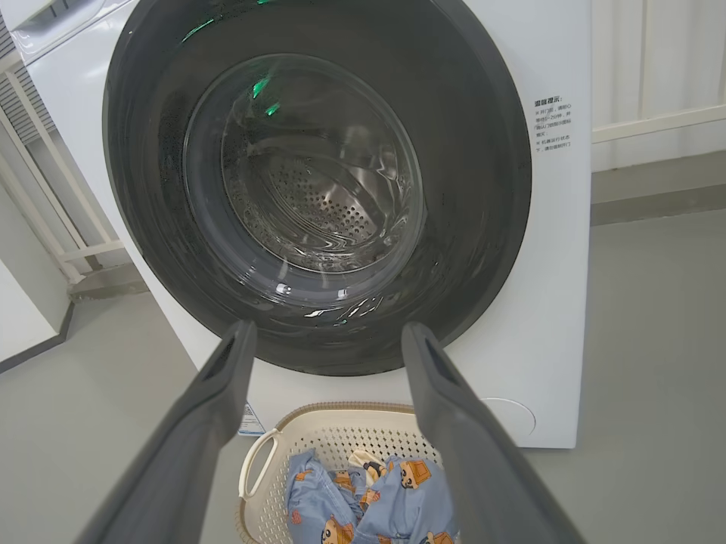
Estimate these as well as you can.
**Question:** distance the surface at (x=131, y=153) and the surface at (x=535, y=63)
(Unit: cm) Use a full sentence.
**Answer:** Going straight from the surface at (x=131, y=153) to the surface at (x=535, y=63) covers 42.2 centimeters.

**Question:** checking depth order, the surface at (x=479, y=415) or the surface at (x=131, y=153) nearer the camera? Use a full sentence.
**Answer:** Comparing how far the surface at (x=479, y=415) and the surface at (x=131, y=153) are from the camera, the nearer is the surface at (x=479, y=415).

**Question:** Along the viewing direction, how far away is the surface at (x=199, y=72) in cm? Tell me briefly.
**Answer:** The surface at (x=199, y=72) is at a depth of 36.6 centimeters.

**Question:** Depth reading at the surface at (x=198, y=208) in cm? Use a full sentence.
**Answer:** Along the camera's viewing axis, the surface at (x=198, y=208) is 46.2 centimeters out.

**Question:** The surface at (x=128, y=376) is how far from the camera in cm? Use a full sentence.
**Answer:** Judging by eye, the surface at (x=128, y=376) is 98.9 centimeters from the camera.

